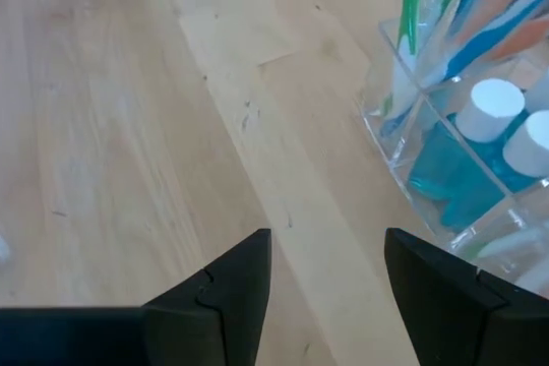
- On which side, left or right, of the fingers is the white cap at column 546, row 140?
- Right for the white cap at column 546, row 140.
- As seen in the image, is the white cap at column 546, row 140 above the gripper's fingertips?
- Yes.
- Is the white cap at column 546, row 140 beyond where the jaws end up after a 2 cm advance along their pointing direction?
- Yes
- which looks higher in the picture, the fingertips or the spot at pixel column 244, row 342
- In the picture, the fingertips appear higher than the spot at pixel column 244, row 342.
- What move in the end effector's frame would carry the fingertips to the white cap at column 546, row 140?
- The gripper should go 9.2 cm right, 2.6 cm up and 3.5 cm forward.
